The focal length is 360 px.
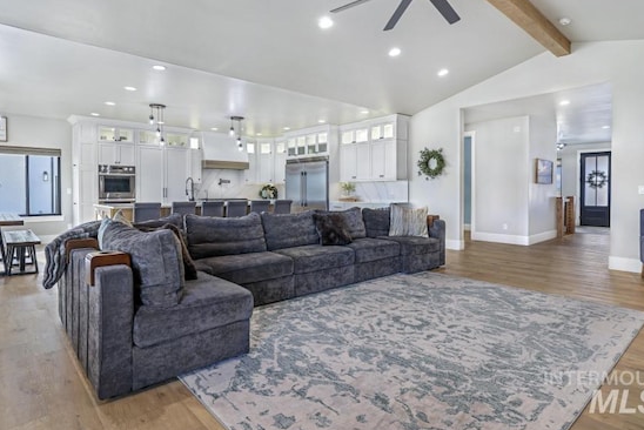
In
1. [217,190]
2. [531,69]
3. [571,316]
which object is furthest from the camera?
[217,190]

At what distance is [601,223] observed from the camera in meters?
11.3

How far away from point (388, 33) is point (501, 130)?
4552mm

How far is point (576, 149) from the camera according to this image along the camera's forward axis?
11.4m

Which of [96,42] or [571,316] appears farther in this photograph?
[96,42]

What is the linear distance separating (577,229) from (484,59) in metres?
7.40

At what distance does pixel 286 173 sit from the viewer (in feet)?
30.9

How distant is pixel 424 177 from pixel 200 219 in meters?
5.07

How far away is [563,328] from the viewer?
115 inches

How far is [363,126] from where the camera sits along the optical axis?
26.4 ft

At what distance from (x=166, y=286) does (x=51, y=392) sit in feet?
2.78

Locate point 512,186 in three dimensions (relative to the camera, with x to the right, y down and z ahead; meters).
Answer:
(4.12, -0.62, 7.67)

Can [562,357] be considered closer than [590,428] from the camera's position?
No

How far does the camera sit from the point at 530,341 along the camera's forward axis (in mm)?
2690

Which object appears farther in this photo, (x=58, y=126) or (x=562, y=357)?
(x=58, y=126)

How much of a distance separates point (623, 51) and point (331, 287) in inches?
203

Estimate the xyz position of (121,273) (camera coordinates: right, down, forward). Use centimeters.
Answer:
(-110, 32, 207)

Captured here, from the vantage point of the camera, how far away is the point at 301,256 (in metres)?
3.88

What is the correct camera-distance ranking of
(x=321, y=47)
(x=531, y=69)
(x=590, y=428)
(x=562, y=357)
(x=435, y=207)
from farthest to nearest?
1. (x=435, y=207)
2. (x=531, y=69)
3. (x=321, y=47)
4. (x=562, y=357)
5. (x=590, y=428)

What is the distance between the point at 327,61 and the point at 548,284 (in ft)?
13.4

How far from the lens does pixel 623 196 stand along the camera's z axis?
196 inches

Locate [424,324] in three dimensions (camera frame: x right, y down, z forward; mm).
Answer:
(866, 918, 3050)

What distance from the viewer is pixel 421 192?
7611 millimetres
